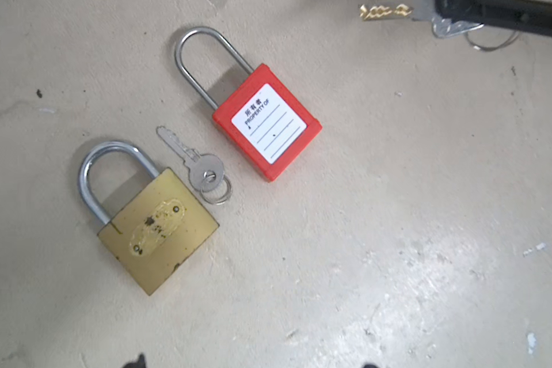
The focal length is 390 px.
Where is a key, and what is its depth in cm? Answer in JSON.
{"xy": [207, 167], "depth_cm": 21.2}
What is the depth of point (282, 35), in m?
0.226
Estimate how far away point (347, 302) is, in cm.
21.4
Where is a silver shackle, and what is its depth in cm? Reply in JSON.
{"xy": [200, 30], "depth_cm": 20.9}
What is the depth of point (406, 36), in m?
0.234
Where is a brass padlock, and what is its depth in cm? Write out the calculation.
Pixel: (161, 227)
Edge pixels: (101, 239), (174, 174)
Span in the image = √((174 - 101)² + (239 - 174)²) = 98 px
Real span ≈ 4.6 cm
Depth = focal length · real span / span in the image = 390 · 4.6 / 98 = 18.3 cm
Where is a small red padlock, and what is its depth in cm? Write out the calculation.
Pixel: (261, 117)
Edge pixels: (214, 120), (270, 69)
Span in the image = √((270 - 214)² + (120 - 69)²) = 76 px
Real span ≈ 3.8 cm
Depth = focal length · real span / span in the image = 390 · 3.8 / 76 = 19.5 cm
